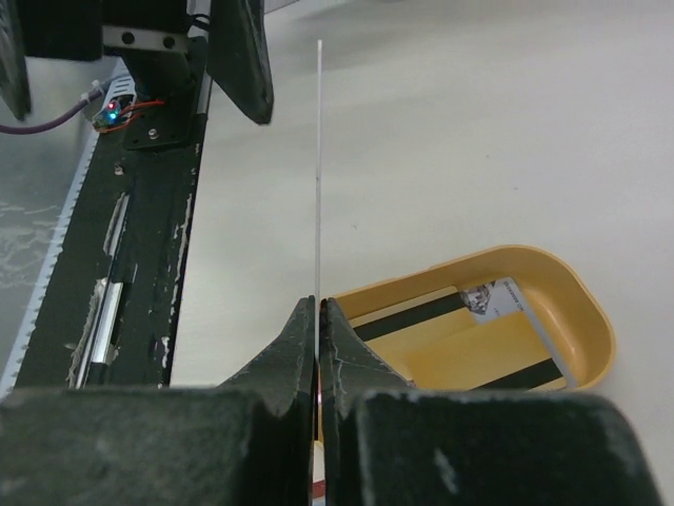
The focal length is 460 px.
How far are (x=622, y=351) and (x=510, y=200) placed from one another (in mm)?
140

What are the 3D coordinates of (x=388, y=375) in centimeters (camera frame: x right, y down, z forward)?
(0.9, 2.2, 8.4)

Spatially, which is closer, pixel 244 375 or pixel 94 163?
pixel 244 375

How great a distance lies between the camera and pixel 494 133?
426 millimetres

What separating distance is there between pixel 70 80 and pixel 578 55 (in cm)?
58.6

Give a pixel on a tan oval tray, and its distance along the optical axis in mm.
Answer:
[595, 317], 274 mm

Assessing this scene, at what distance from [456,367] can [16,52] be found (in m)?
0.269

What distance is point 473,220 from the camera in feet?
1.217

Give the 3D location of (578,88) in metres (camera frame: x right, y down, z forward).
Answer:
(0.237, -0.161, 0.451)

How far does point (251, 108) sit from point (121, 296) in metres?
0.239

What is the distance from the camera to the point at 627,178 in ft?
1.247

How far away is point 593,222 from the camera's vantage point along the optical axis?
0.358m

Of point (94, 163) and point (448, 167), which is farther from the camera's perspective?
point (94, 163)

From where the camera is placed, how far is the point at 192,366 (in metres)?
0.322

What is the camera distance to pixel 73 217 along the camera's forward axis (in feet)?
1.357

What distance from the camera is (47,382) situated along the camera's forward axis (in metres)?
0.322

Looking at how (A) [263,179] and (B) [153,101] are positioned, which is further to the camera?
(B) [153,101]

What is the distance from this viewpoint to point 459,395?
0.112 ft
